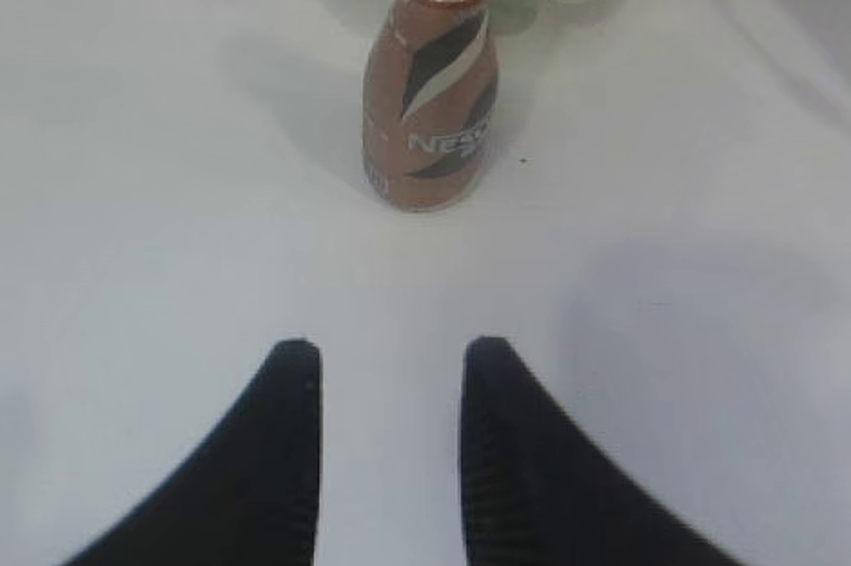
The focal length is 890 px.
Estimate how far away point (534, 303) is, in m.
0.403
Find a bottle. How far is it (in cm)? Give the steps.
Position in the image: (432, 71)
Opposite edges: (382, 34), (496, 57)
Apparent size = √((496 − 382)² + (57 − 34)²) = 116 px
Actual size ≈ 4.7 cm
Distance = focal length × actual size / apparent size = 890 × 4.7 / 116 = 36.1 cm
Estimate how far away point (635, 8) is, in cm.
50.5
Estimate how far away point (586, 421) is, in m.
0.374
